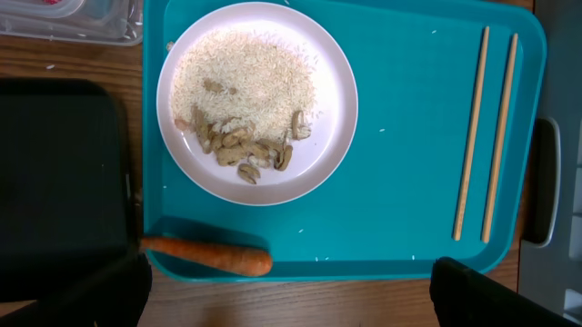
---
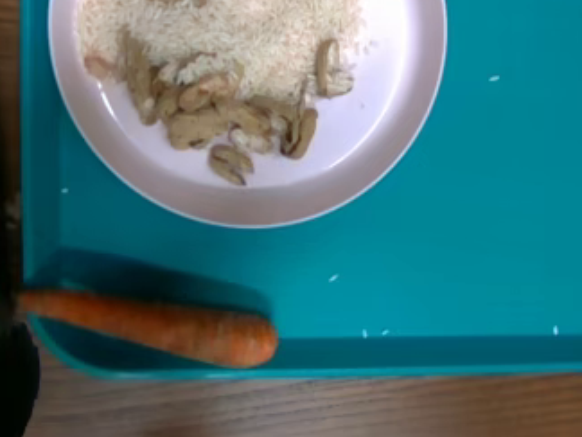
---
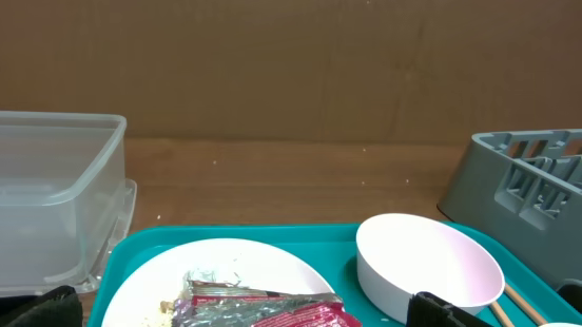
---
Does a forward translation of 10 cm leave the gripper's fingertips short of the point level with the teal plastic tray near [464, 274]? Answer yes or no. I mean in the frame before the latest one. Yes.
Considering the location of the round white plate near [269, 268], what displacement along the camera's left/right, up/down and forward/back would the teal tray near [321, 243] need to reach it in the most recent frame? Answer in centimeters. 6.0 cm left; 1.5 cm down; 5.1 cm back.
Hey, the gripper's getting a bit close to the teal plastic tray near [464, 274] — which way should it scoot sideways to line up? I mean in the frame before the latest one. Right.
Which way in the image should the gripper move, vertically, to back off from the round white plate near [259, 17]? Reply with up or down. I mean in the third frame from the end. Down.
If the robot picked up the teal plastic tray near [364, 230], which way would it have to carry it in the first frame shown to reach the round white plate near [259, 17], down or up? Up.
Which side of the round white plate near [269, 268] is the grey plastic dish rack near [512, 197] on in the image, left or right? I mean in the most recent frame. Right.
